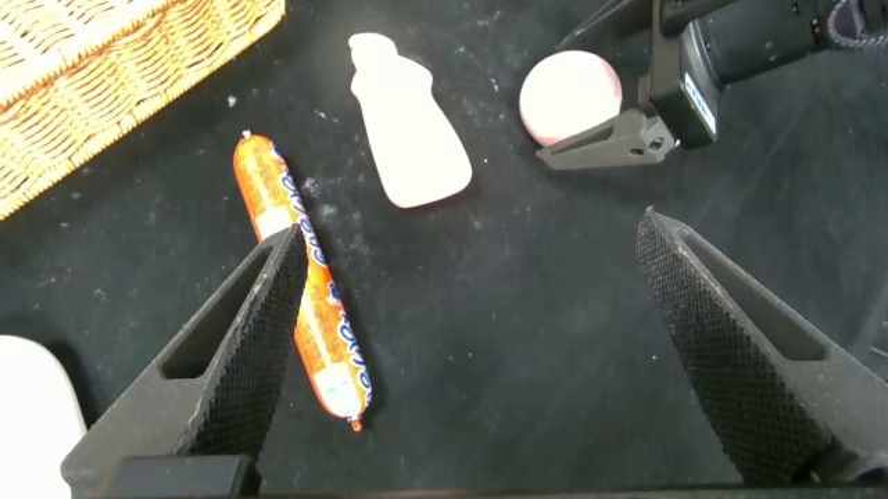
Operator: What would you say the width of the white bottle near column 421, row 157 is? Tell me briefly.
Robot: roughly 4.7 cm
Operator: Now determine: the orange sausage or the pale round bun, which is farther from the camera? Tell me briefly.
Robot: The pale round bun is more distant.
